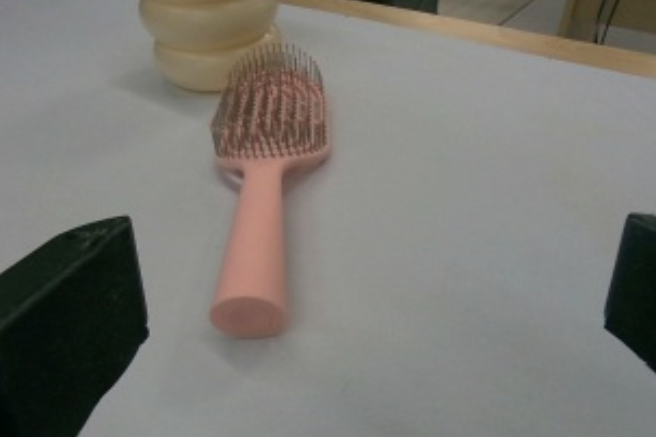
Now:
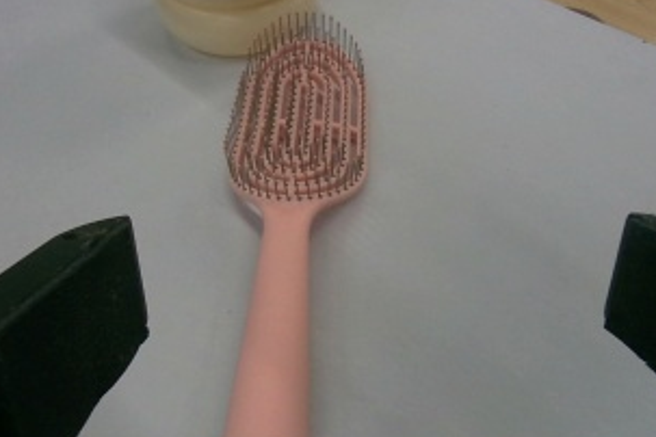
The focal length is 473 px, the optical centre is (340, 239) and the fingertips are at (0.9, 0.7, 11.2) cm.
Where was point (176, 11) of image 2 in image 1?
[169, 58]
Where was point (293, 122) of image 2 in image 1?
[267, 116]
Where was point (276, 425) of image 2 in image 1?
[256, 284]
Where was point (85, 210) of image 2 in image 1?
[89, 208]
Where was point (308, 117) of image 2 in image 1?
[279, 113]
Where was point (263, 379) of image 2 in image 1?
[245, 257]
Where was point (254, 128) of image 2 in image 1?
[235, 121]
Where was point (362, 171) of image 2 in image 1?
[326, 145]
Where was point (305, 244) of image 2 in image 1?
[278, 187]
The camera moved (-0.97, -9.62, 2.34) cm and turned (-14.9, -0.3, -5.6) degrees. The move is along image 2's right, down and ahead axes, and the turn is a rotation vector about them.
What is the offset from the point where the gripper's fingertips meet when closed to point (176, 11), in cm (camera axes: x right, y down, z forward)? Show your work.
Same point in image 1: (169, 58)
Lens distortion: small
With the camera's turn undone = (169, 58) rotated by (14.9, 0.3, 5.6) degrees = (173, -122)
Parallax in y = -122 - 11 = -133 px
Pixels from centre = -122 - 239 = -361 px
Depth = (focal length * move down - pixels from centre * move ahead) / parallax = (473 * (-9.62) - (-361) * 2.34) / (-133) = (-4550.26 - (-844.74)) / (-133) = -3705.52 / (-133) = 27.9 cm
Right of the camera: about -9.8 cm
Down from the camera: about -13.6 cm
Offset = (right, down, depth) - fingertips = (-9.8, -13.6, 27.9) - (0.9, 0.7, 11.2) = (-10.7, -14.3, 16.7) cm
Would closing now pinch that exact spot? no
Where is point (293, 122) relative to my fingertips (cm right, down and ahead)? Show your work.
Same point in image 1: (267, 116)
Lens distortion: small
With the camera's turn undone = (267, 116) rotated by (14.9, 0.3, 5.6) degrees = (282, -36)
Parallax in y = -36 - 122 = -158 px
Pixels from centre = -36 - 239 = -275 px
Depth = (focal length * move down - pixels from centre * move ahead) / parallax = (473 * (-9.62) - (-275) * 2.34) / (-158) = (-4550.26 - (-643.5)) / (-158) = -3906.76 / (-158) = 24.7 cm
Right of the camera = (x - centre x) * depth / focal length = (293 - 340) * 24.7 / 473 = -2.5 cm
Down from the camera = (y - centre y) * depth / focal length = (122 - 239) * 24.7 / 473 = -6.1 cm
Offset = (right, down, depth) - fingertips = (-2.5, -6.1, 24.7) - (0.9, 0.7, 11.2) = (-3.4, -6.8, 13.5) cm
Would closing now pinch that exact spot? no
